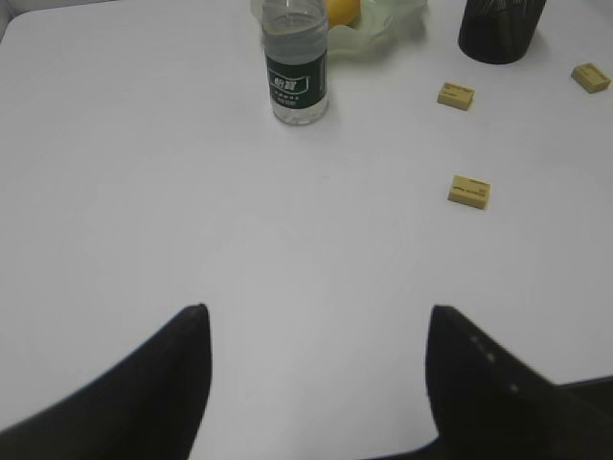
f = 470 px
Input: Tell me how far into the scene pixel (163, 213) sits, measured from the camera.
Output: About 42 centimetres
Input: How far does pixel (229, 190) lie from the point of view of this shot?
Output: About 44 centimetres
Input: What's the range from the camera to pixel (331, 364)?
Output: About 34 centimetres
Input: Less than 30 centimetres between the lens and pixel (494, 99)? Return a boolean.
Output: False
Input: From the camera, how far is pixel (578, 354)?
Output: About 34 centimetres
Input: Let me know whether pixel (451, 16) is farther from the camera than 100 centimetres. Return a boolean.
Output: False
